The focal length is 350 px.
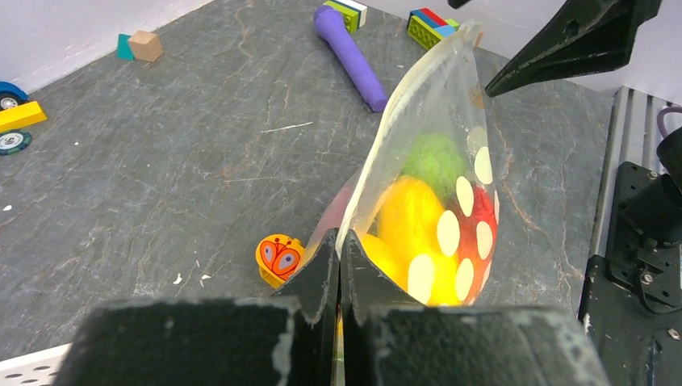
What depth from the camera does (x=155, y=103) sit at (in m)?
0.471

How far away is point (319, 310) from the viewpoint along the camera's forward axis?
7.0 centimetres

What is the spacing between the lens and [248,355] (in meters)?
0.031

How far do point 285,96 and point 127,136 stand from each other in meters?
0.208

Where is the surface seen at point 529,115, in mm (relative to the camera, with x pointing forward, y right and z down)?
(522, 286, -118)

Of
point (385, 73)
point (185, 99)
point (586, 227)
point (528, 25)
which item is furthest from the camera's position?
point (528, 25)

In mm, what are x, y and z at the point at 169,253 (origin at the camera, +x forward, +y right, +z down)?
(346, -169, 60)

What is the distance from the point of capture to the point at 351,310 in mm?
71

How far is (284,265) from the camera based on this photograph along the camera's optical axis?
315mm

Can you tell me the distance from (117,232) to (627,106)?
743 mm

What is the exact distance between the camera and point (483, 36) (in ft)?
2.098

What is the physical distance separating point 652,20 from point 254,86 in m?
0.599

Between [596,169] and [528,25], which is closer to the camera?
[596,169]

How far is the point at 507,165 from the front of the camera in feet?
1.491

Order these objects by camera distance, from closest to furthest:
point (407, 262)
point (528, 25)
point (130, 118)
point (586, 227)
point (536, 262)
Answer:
1. point (407, 262)
2. point (536, 262)
3. point (586, 227)
4. point (130, 118)
5. point (528, 25)

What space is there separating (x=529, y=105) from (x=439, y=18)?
8.75 inches

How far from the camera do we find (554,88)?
0.567 m

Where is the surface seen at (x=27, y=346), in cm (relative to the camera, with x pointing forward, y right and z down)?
(28.9, -25.9, 12.7)

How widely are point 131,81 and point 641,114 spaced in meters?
0.778

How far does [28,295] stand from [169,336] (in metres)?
0.392

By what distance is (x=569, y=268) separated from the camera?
1.215 feet

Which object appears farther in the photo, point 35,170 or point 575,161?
point 575,161

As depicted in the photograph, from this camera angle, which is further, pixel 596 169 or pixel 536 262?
pixel 596 169
